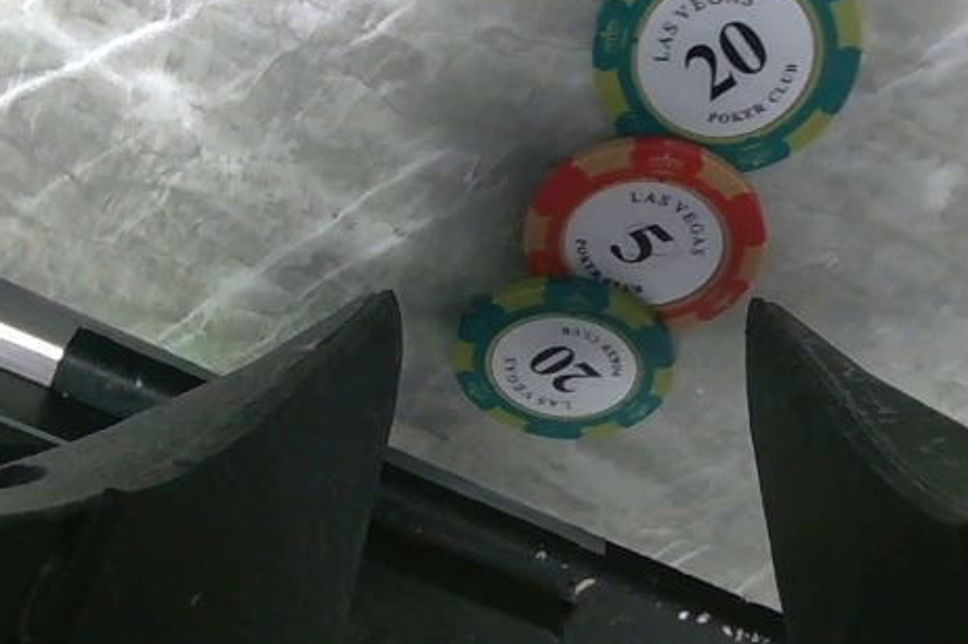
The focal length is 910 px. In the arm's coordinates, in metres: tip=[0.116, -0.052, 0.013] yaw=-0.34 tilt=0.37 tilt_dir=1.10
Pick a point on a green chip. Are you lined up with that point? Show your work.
Green chip: at (561, 347)
Spot straight below the gripper: (569, 298)
Offset right in the image: about -0.001 m
Offset up in the image: about -0.012 m
Image right, in the arm's axes = (cos(yaw), sin(yaw)) = (cos(-0.34), sin(-0.34)) = (0.943, -0.333)
Image up, in the arm's axes = (-sin(yaw), cos(yaw)) = (0.333, 0.943)
Move = offset right * image right + offset up * image up = -0.001 * (0.943, -0.333) + (-0.012) * (0.333, 0.943) = (-0.005, -0.011) m
New position = tip + move = (0.116, -0.052) + (-0.005, -0.011) = (0.111, -0.063) m
Distance to move = sqrt((-0.005)^2 + (-0.011)^2) = 0.012 m
Lined up (within 0.02 m)? 0.012 < 0.02, so yes
